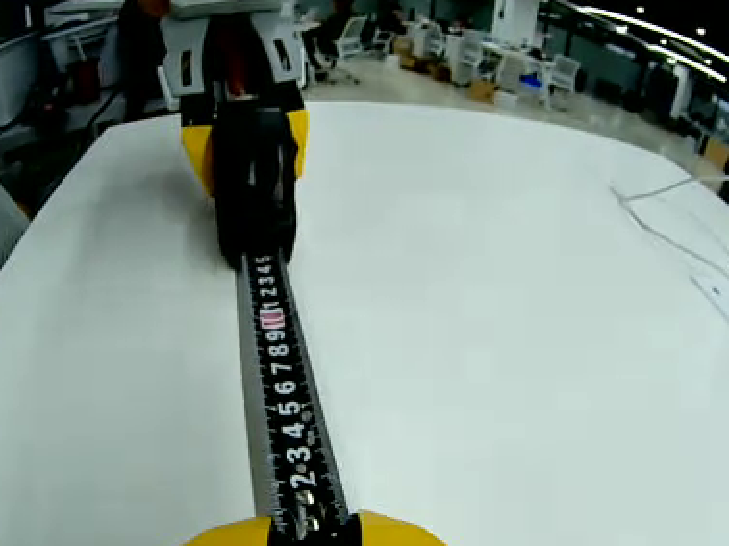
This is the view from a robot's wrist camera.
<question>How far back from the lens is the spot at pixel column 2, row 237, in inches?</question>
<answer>Close to 9 inches.</answer>
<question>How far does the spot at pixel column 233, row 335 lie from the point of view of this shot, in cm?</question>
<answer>Close to 19 centimetres.</answer>
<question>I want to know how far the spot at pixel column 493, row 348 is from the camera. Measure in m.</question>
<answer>0.20 metres or so.</answer>
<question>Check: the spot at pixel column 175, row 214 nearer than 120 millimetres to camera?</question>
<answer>No.</answer>
